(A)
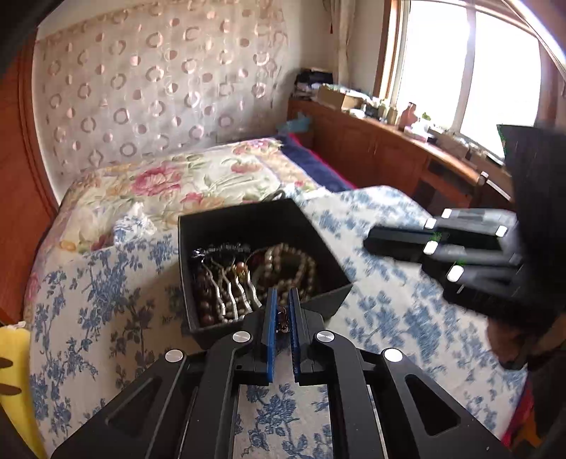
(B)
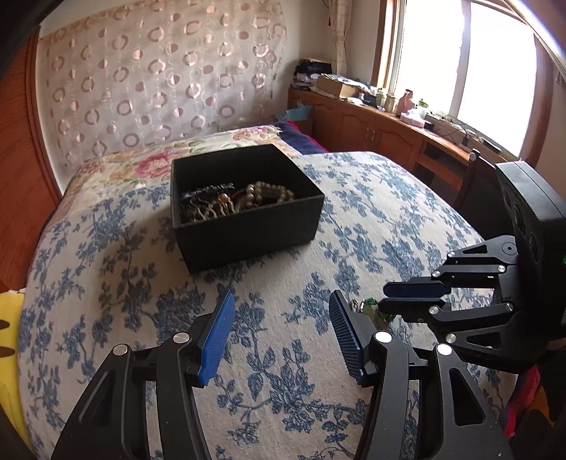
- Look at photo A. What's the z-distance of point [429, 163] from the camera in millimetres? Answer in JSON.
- {"answer_mm": 1001}
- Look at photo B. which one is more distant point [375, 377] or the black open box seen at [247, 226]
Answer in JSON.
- {"answer": "black open box seen at [247, 226]"}
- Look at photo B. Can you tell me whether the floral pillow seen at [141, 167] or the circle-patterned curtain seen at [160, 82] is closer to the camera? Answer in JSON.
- {"answer": "floral pillow"}
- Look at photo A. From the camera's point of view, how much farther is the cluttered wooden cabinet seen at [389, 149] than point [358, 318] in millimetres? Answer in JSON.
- {"answer_mm": 1010}
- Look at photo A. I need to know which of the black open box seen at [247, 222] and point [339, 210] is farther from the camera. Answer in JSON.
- {"answer": "point [339, 210]"}
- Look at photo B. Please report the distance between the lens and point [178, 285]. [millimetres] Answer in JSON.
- {"answer_mm": 173}
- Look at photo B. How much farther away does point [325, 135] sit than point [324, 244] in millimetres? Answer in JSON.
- {"answer_mm": 1469}
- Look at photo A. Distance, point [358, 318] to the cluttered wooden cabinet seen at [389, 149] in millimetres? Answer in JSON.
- {"answer_mm": 1363}
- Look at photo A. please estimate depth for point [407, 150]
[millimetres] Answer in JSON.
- {"answer_mm": 1096}
